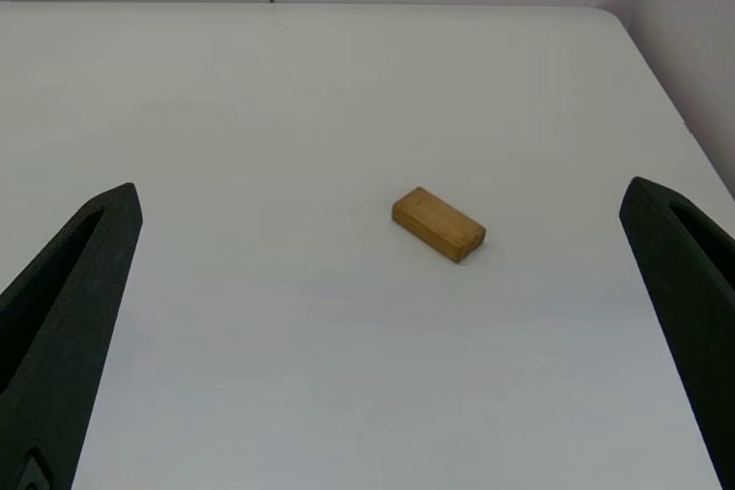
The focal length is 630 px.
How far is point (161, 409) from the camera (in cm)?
31.4
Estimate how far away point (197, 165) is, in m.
0.465
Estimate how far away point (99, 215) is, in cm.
11.1
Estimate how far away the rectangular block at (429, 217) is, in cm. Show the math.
Physical span: about 6.0 cm
Opposite edges: (401, 199), (475, 248)
Span in the image = sqrt((475 - 401)^2 + (248 - 199)^2) = 89 px
Depth = focal length * physical span / span in the image = 630 * 6.0 / 89 = 42.5 cm
